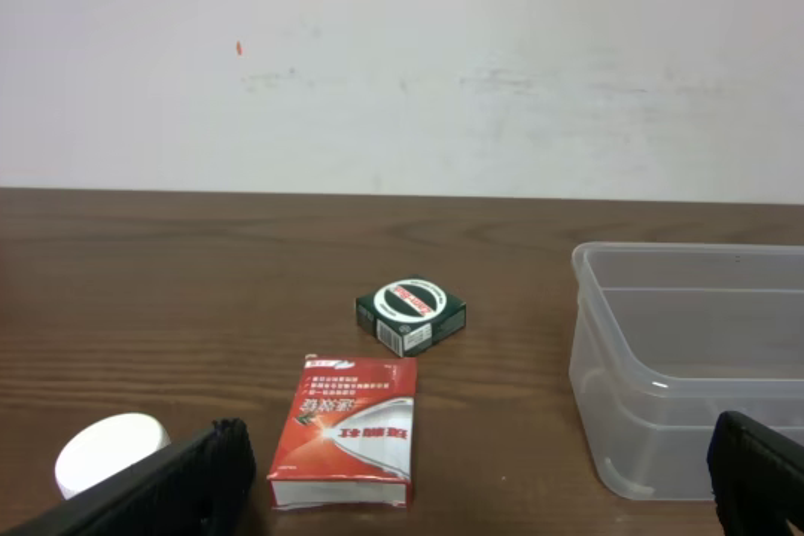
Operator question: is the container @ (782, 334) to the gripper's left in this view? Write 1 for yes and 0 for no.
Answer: 0
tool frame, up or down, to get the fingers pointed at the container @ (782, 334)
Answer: For pointing at the container @ (782, 334), the required vertical shift in the gripper's frame is down.
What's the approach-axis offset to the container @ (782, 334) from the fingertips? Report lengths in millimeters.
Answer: Estimated 221 mm.
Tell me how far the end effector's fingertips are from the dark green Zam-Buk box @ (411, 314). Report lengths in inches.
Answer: About 10.6 in.
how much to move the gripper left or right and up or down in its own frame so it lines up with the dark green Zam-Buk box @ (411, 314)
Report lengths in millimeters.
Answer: Move 44 mm to the left and 117 mm down.
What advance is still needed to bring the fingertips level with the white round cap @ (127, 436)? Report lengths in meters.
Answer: 0.052 m in the pointing direction.
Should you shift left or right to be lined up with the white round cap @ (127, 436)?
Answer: Left, that's it.
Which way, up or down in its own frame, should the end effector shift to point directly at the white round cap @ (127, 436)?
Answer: For pointing at the white round cap @ (127, 436), the required vertical shift in the end effector's frame is down.
